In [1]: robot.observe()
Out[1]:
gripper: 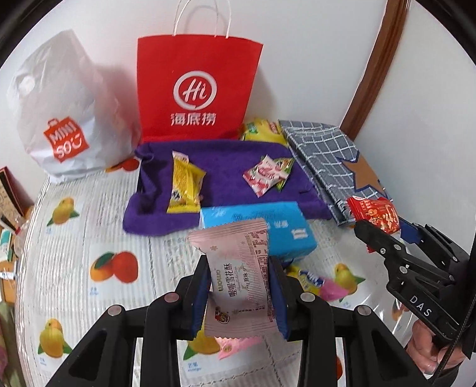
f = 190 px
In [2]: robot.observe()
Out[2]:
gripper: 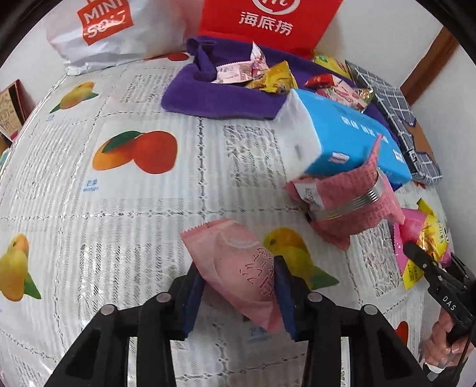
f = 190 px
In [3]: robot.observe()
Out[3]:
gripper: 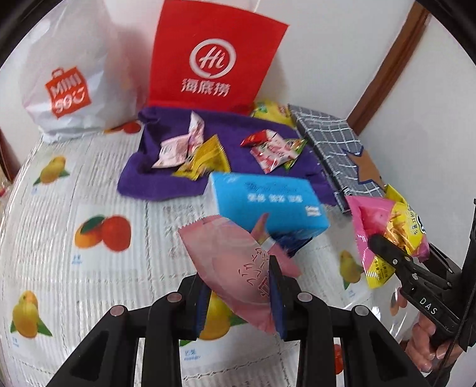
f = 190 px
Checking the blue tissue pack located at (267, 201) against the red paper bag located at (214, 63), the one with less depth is the blue tissue pack.
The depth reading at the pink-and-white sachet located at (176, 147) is 285mm.
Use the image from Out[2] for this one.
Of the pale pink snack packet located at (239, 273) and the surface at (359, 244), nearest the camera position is the pale pink snack packet located at (239, 273).
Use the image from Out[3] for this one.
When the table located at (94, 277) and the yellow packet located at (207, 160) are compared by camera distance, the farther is the yellow packet.
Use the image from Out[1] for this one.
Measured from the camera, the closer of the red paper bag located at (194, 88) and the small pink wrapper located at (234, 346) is the small pink wrapper.
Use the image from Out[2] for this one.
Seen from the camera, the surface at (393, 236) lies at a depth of 178mm.
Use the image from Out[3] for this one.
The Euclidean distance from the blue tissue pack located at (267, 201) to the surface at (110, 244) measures 200mm.
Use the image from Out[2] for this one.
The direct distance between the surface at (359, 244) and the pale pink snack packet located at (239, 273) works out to 137mm.
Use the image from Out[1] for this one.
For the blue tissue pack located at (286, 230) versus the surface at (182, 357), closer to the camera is the surface at (182, 357).
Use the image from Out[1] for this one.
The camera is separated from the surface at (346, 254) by 316mm.
